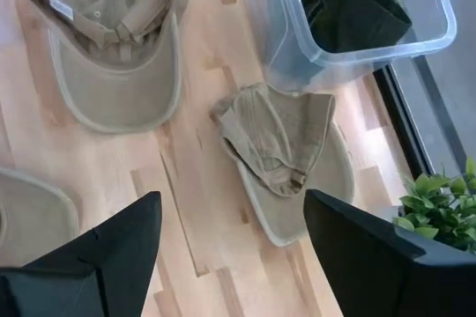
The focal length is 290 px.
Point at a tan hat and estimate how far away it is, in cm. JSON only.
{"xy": [114, 40], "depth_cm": 38.3}
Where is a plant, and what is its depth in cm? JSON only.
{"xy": [447, 212], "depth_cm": 30.5}
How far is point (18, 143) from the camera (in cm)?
35.6
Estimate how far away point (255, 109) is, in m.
0.396
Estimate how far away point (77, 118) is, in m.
0.374
